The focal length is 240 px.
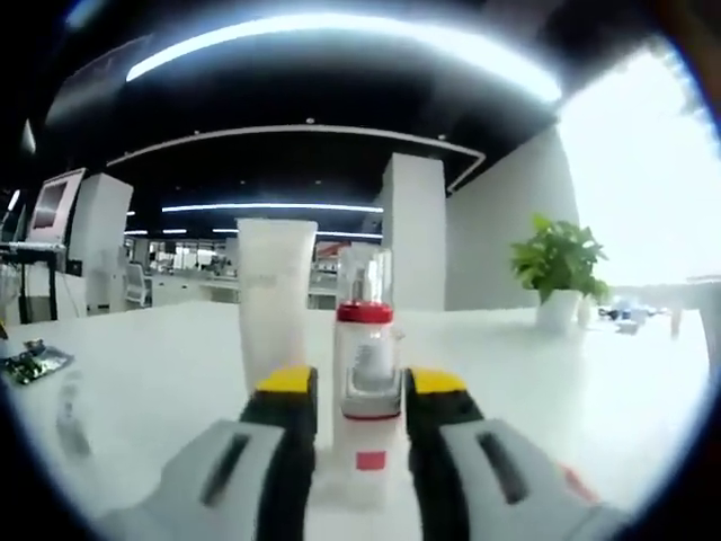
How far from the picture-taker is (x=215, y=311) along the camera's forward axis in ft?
2.524

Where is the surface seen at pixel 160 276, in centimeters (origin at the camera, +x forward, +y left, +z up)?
(228.5, 259.4, -11.6)

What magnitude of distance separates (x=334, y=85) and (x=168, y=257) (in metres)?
4.567

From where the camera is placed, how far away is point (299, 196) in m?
4.371

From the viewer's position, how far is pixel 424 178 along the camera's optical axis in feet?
9.636

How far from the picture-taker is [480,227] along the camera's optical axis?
291.2cm

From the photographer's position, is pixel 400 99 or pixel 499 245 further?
pixel 499 245

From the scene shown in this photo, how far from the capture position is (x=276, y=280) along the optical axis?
155 mm

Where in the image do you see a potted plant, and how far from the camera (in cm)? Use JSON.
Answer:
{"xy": [558, 271], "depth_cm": 49.3}

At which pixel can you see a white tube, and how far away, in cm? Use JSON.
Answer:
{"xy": [275, 304], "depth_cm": 15.3}

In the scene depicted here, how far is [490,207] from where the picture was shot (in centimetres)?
270.6

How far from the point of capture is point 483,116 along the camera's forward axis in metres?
2.000

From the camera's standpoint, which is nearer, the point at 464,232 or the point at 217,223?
the point at 464,232

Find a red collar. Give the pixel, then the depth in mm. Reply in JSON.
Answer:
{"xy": [365, 312], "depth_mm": 141}

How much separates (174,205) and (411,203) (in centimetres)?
497.4

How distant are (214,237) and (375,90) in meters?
4.068

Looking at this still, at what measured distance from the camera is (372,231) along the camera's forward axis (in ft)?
15.945

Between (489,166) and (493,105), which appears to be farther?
(489,166)

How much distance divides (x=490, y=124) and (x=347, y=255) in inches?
117.95

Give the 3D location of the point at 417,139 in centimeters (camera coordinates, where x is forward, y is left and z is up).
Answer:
(257.3, -72.2, 159.8)

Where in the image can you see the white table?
[586,395]
